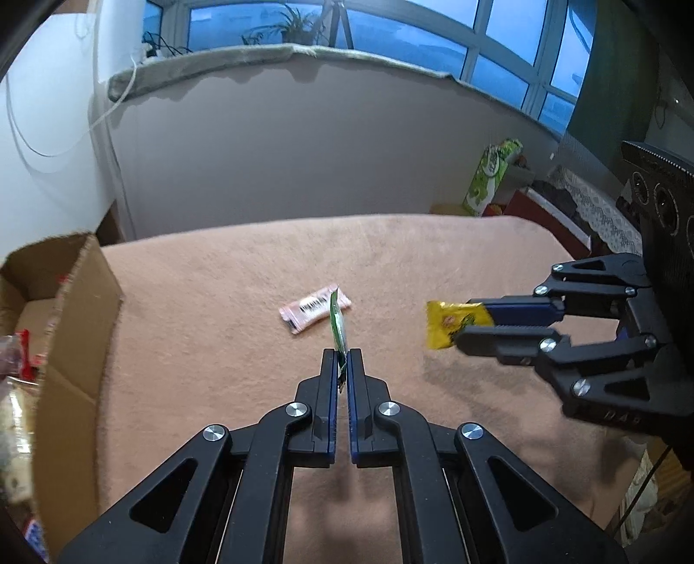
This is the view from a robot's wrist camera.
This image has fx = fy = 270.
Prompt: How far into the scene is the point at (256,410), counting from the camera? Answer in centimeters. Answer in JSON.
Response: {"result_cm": 13.6}

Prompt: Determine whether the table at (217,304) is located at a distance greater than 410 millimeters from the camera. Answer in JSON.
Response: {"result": false}

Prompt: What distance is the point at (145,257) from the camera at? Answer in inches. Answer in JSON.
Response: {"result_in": 7.7}

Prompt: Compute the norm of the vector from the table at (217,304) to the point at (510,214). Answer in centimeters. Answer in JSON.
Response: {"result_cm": 84.5}

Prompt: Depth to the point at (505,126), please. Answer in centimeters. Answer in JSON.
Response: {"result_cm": 65.0}

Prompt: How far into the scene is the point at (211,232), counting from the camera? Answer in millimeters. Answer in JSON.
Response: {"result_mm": 228}

